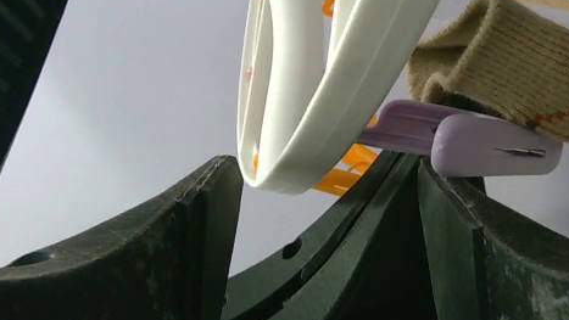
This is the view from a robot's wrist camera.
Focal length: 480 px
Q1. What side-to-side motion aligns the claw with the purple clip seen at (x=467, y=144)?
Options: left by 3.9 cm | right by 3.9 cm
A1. right by 3.9 cm

